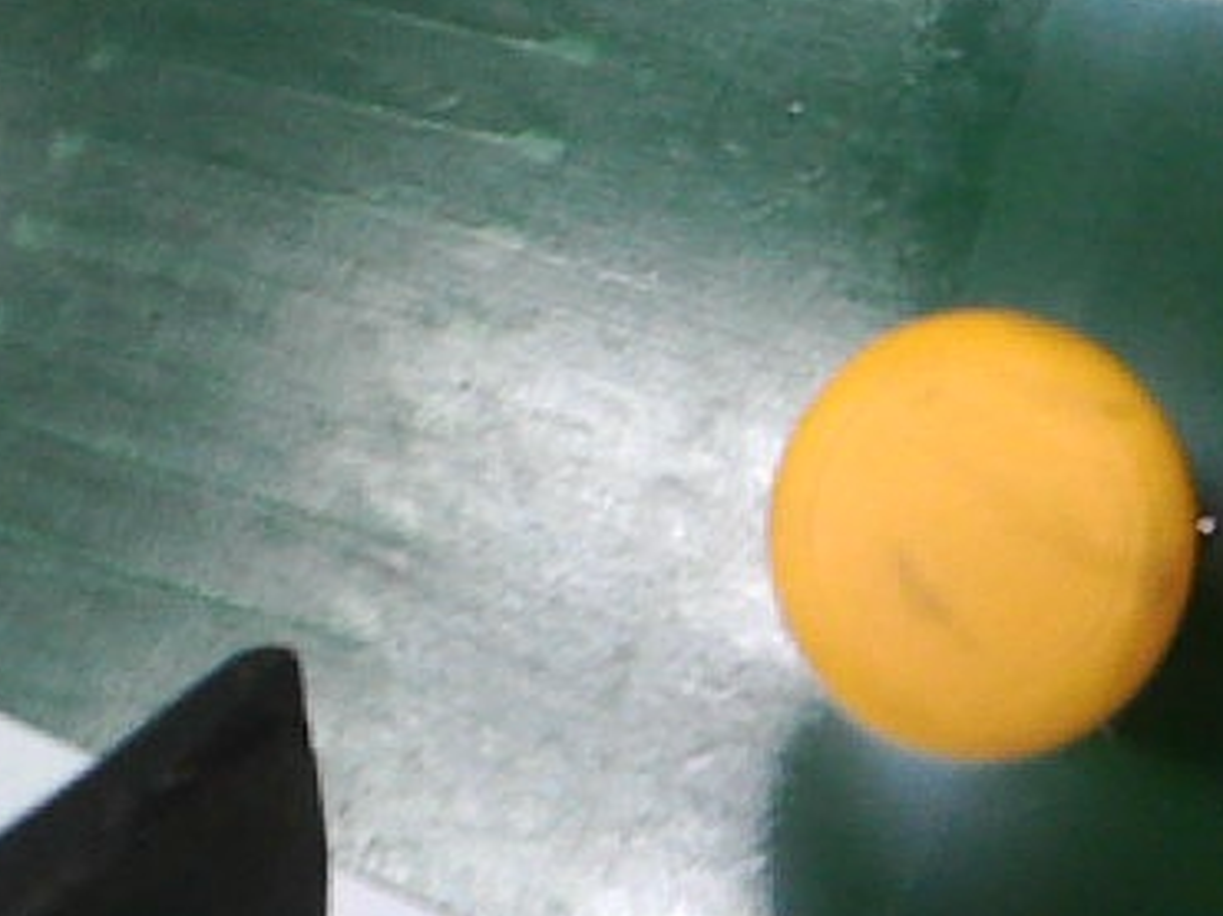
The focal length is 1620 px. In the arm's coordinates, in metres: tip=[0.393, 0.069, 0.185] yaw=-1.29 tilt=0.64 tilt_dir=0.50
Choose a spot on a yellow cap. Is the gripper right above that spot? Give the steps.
Yellow cap: pixel (983, 534)
Where the gripper would land: (937, 758)
Offset right in the image ≈ 0.006 m
Offset up in the image ≈ 0.020 m
Image right, in the arm's axes = (cos(yaw), sin(yaw)) = (cos(-1.29), sin(-1.29)) = (0.277, -0.961)
Image up, in the arm's axes = (-sin(yaw), cos(yaw)) = (0.961, 0.277)
Move = offset right * image right + offset up * image up = 0.006 * (0.277, -0.961) + 0.020 * (0.961, 0.277) = (0.021, 0.000) m
New position = tip + move = (0.393, 0.069) + (0.021, 0.000) = (0.414, 0.069) m
Length of the move = sqrt(0.021^2 + 0.000^2) = 0.021 m
Lined up (within 0.02 m)? 0.021 >= 0.02, so no
